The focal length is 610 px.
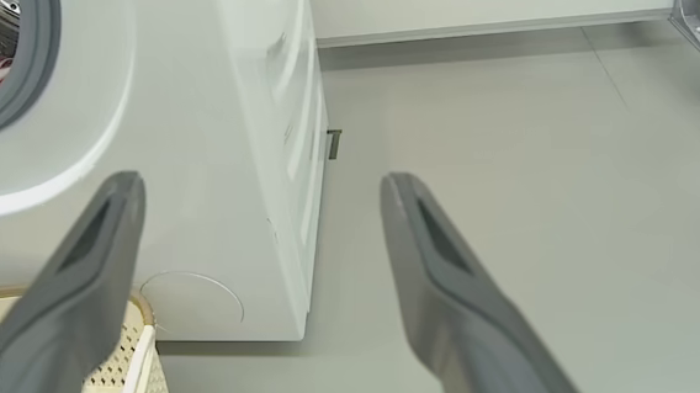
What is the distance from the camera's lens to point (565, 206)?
2.519 ft

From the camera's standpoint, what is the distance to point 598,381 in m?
0.593

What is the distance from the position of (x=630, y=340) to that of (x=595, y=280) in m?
0.074

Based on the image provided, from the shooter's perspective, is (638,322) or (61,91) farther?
(638,322)

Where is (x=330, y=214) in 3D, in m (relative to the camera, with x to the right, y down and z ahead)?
(-0.027, 0.023, 0.788)

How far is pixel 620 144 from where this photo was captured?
0.847 meters

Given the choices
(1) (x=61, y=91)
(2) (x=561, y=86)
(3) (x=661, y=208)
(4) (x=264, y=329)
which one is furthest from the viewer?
(2) (x=561, y=86)

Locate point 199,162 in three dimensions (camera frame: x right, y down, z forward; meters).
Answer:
(-0.118, -0.026, 0.465)

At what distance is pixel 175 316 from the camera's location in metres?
0.585

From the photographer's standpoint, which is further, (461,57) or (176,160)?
(461,57)

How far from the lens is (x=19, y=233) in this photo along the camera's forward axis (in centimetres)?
51.6

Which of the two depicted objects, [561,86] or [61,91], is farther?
[561,86]

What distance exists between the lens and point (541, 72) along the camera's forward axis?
100.4cm

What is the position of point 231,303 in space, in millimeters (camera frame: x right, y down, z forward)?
(-112, 100, 572)

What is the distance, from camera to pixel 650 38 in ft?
3.451

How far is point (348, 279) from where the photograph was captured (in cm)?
70.3

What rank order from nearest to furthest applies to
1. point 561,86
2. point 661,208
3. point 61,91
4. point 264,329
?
point 61,91
point 264,329
point 661,208
point 561,86

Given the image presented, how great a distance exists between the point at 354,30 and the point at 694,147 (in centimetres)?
49.9

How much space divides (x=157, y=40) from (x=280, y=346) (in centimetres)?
36.2

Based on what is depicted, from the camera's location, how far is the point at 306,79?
72.8cm

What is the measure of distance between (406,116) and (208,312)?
19.05 inches

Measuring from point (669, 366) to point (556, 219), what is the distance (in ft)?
0.660

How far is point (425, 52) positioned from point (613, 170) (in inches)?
16.00
